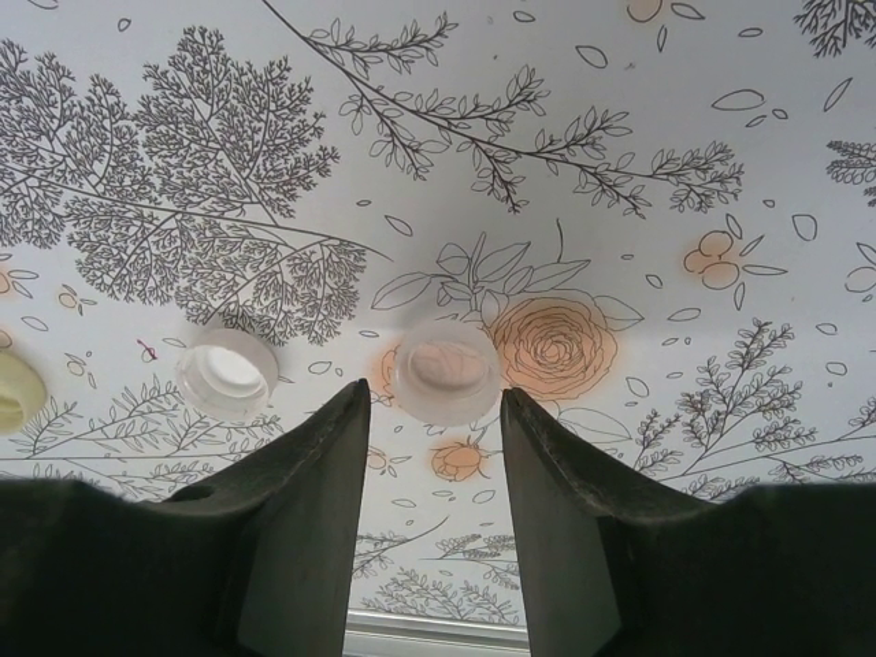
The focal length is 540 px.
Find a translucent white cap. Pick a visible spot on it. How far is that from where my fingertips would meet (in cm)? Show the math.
Where the fingertips would meet: pixel (434, 395), depth ≈ 14.9 cm
Translucent white cap: pixel (448, 371), depth ≈ 17.3 cm
Forward = object depth − fingertip depth = 17.3 − 14.9 = 2.4 cm
Right of the fingertips ≈ 0.4 cm
Down from the fingertips ≈ -0.5 cm
Distance = √(forward² + right² + down²) = √(2.4² + 0.4² + (-0.5)²) = 2.5 cm
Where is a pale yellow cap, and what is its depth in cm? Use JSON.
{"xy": [15, 390], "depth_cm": 19.1}
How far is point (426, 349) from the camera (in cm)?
16.9
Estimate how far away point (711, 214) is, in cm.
13.9
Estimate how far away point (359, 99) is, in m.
0.13
